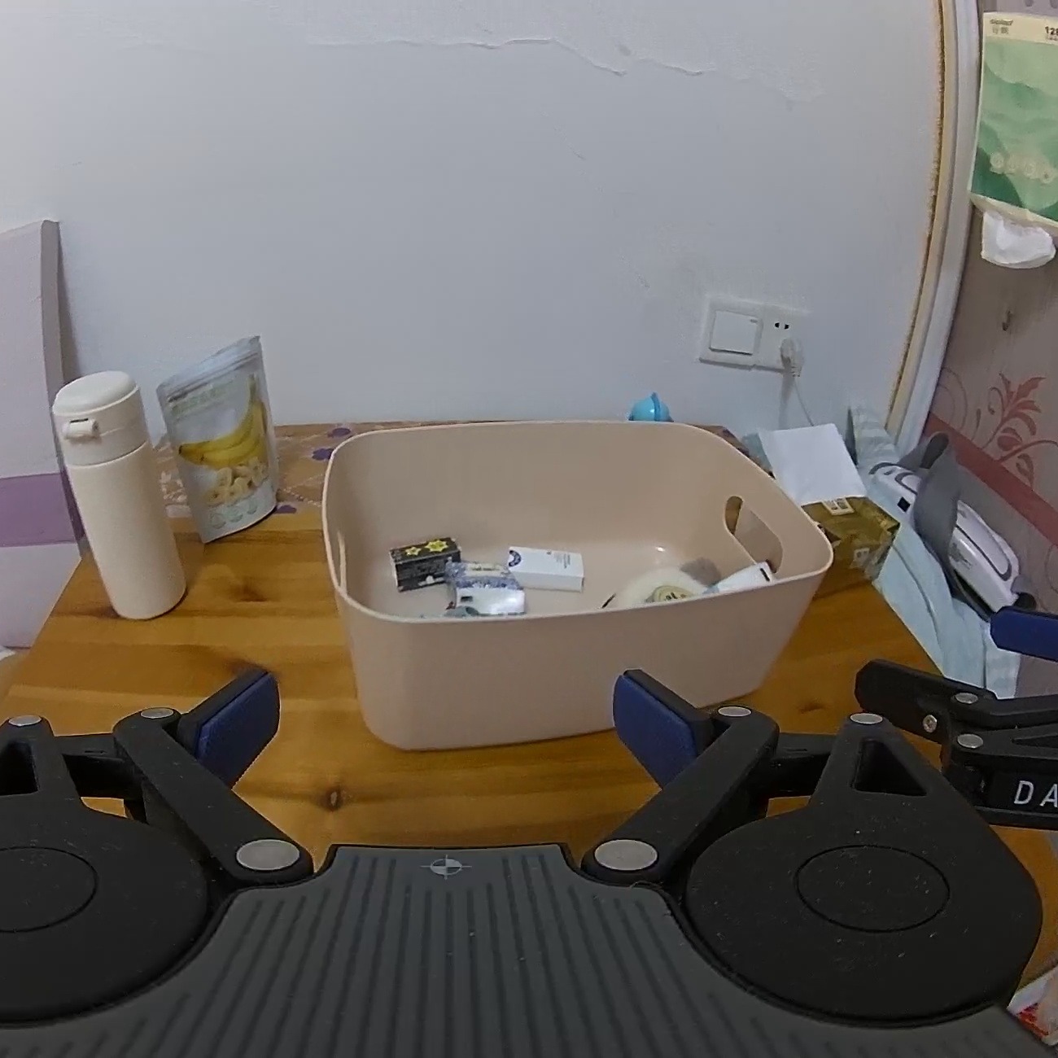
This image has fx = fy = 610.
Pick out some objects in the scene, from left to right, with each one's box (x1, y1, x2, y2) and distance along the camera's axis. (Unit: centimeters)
- white thermos bottle: [52, 371, 186, 619], 33.4 cm
- banana snack pouch: [157, 336, 278, 542], 47.4 cm
- beige plastic bin: [322, 422, 832, 750], 48.1 cm
- small black box: [391, 536, 461, 592], 45.1 cm
- small white box: [507, 547, 584, 592], 45.9 cm
- blue toy figure: [627, 391, 672, 422], 64.0 cm
- white wall socket: [754, 305, 807, 370], 69.2 cm
- gold tissue pack: [802, 496, 899, 597], 43.4 cm
- light blue cloth: [850, 406, 1020, 697], 48.3 cm

